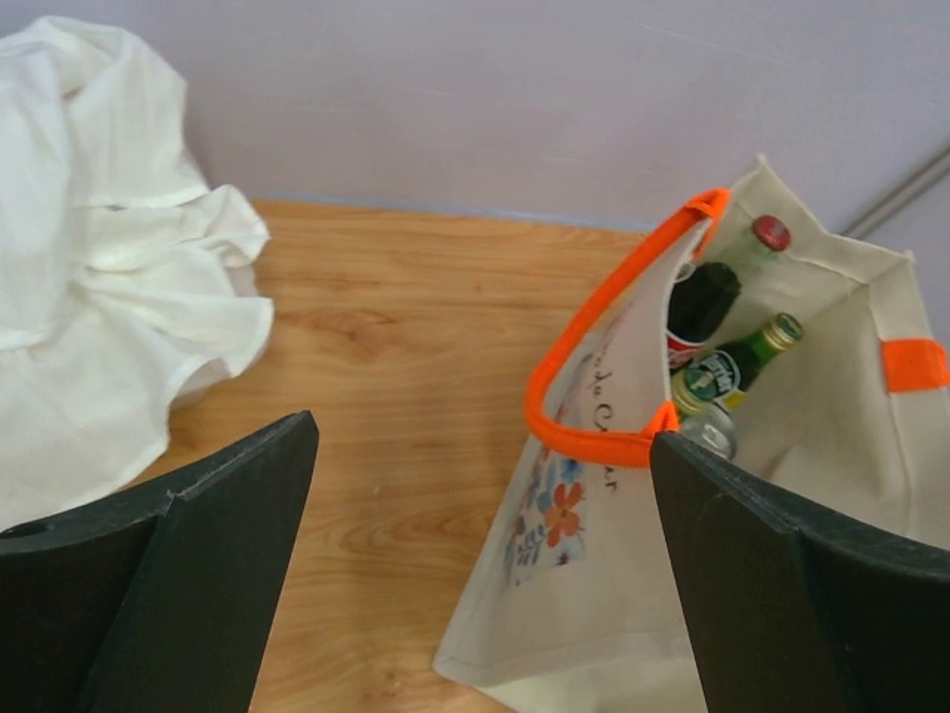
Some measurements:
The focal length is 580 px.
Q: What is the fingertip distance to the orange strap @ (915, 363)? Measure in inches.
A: That's about 14 in.
